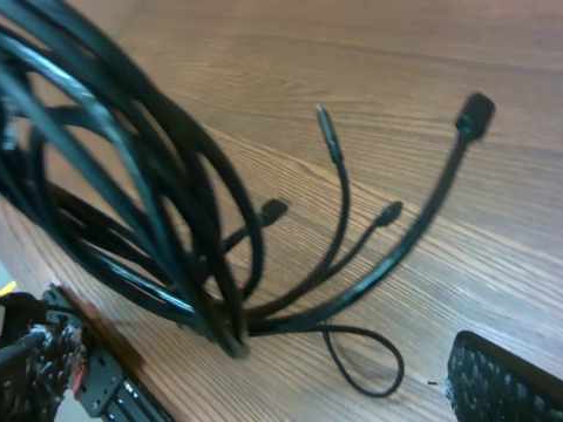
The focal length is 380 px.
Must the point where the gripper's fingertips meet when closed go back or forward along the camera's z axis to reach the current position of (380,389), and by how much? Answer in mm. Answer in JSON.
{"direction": "forward", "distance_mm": 289}

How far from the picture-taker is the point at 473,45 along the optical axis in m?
0.515

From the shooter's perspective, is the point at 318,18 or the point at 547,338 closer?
the point at 547,338

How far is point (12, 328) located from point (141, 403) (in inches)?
6.86

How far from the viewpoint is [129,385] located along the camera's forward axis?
479 millimetres

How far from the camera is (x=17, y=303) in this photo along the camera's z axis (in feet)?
1.399

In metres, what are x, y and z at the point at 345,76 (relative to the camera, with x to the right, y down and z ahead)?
(0.097, -0.205, 0.582)

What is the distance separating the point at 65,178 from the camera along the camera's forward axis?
777mm

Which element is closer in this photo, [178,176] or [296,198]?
[178,176]

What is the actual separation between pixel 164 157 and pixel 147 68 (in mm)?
859

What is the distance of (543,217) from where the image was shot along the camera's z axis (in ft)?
1.287

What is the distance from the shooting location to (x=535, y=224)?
15.45 inches

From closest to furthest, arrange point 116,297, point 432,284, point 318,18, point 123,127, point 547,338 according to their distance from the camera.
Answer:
point 123,127 → point 547,338 → point 432,284 → point 116,297 → point 318,18

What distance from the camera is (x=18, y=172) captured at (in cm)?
10.5

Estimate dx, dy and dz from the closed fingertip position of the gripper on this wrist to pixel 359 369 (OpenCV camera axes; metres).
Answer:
(0.085, 0.131, 0.305)

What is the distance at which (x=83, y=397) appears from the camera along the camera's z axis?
48.6 centimetres

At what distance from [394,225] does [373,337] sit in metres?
0.129

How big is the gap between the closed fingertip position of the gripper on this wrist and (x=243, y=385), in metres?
0.387

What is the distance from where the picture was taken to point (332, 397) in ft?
1.305

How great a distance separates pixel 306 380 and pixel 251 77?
49.8cm

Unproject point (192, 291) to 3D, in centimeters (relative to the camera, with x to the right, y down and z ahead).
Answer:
(-1.9, 1.8, 8.3)

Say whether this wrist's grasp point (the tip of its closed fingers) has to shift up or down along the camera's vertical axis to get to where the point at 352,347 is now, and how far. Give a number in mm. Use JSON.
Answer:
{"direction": "down", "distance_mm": 112}

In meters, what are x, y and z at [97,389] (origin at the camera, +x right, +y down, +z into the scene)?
(-0.240, 0.234, 0.486)

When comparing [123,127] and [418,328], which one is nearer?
[123,127]

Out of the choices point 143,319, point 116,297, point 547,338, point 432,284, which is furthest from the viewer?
point 116,297

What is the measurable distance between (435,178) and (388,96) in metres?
0.148

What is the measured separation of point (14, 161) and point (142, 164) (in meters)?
0.056
